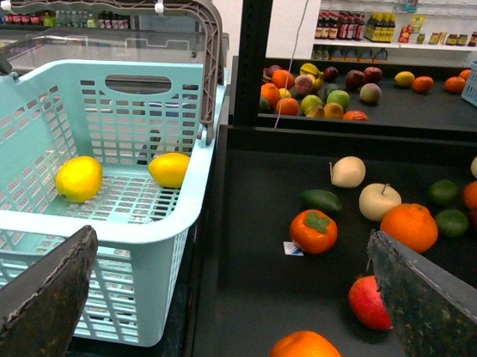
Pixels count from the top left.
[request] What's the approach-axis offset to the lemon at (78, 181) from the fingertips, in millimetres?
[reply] 339 millimetres.
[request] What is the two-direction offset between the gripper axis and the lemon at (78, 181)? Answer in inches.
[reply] Left 7.3 inches, then down 7.7 inches.
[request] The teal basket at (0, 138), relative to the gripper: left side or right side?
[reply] Left.
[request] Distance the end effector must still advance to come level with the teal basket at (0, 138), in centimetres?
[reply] 29.7 centimetres.
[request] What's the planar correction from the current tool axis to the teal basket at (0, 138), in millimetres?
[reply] Left 252 millimetres, then down 106 millimetres.
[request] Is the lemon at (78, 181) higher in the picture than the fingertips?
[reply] Yes.
